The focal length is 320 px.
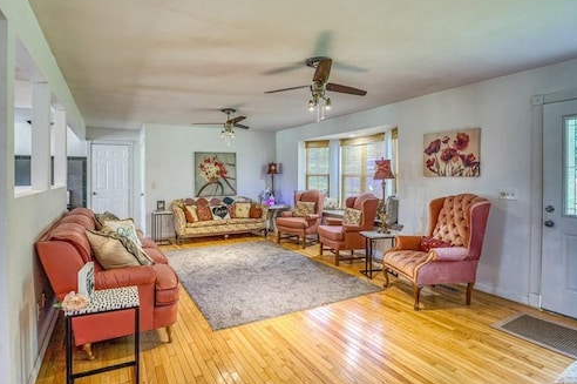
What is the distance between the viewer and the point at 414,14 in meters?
2.16

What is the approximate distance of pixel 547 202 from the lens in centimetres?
336

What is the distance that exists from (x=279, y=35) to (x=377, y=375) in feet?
8.27

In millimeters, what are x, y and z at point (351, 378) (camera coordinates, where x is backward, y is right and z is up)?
(-2173, 406, -1239)

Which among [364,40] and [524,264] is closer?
[364,40]

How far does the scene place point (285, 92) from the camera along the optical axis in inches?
159

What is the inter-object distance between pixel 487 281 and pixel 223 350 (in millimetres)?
3110

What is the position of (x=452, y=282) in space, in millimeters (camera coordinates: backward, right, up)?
(-3363, 1634, -908)

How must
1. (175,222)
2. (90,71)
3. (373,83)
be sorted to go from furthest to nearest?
(175,222), (373,83), (90,71)

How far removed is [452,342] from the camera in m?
2.70

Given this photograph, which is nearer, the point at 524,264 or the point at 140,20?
the point at 140,20

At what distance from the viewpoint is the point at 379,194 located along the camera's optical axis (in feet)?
18.4

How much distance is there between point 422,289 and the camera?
395 cm

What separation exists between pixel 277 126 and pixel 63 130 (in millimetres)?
4257

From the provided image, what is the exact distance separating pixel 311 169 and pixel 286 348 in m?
4.85

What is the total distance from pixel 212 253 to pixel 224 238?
3.85ft

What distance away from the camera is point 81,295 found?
1865 millimetres

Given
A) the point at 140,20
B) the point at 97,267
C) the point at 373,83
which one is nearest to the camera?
the point at 140,20

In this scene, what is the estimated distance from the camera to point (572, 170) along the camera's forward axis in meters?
3.22

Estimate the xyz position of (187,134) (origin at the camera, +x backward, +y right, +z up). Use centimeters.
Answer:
(-672, -224, 126)

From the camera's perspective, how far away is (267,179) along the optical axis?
781 centimetres

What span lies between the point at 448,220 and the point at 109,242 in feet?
11.6
